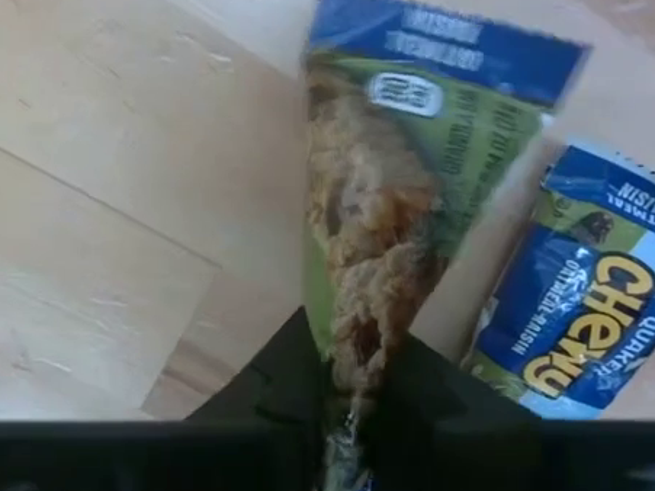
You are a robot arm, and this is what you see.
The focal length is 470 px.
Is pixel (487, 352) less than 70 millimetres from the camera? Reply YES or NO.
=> NO.
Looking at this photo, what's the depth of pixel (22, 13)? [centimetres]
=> Approximately 9.0 centimetres.
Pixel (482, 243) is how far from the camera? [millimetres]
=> Approximately 111 millimetres.
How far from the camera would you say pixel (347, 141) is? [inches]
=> Approximately 3.0 inches.
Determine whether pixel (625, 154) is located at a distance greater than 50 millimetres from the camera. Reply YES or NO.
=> YES.
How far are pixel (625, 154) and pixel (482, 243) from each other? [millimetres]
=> Approximately 38 millimetres.
